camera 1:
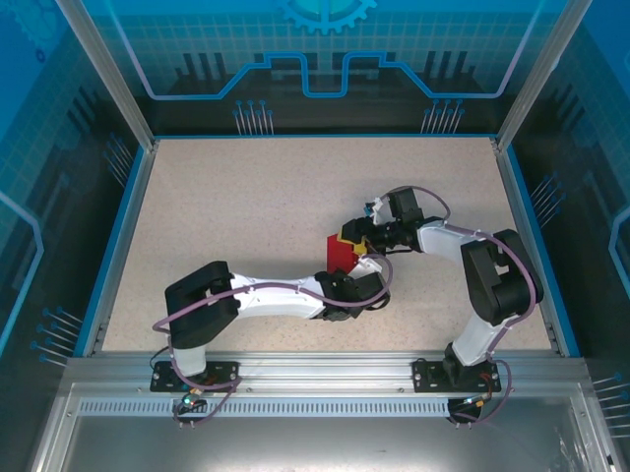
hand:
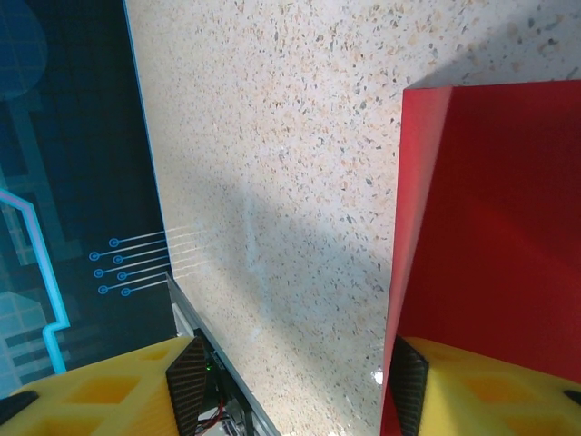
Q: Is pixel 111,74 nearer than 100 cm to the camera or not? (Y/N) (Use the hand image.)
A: Y
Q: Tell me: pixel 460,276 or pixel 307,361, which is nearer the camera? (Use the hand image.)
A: pixel 460,276
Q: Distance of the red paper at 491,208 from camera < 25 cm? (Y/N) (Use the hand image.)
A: Y
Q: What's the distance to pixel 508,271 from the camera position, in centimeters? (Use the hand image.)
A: 11.6
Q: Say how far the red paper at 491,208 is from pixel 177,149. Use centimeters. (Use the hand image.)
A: 41.7
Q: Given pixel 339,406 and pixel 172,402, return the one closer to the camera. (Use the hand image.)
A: pixel 172,402
